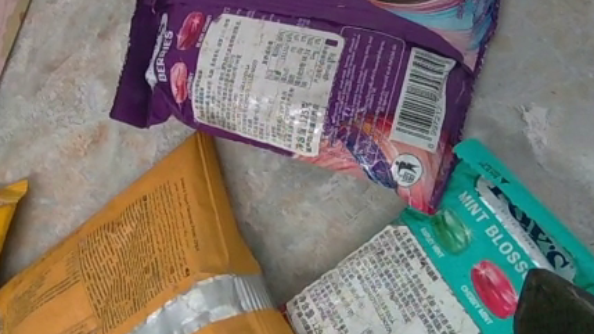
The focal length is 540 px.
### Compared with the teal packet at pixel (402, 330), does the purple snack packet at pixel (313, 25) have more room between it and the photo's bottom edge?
Yes.

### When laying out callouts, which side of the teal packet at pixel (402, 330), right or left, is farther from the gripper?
Right.

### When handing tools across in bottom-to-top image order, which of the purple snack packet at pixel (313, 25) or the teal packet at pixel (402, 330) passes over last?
The purple snack packet.

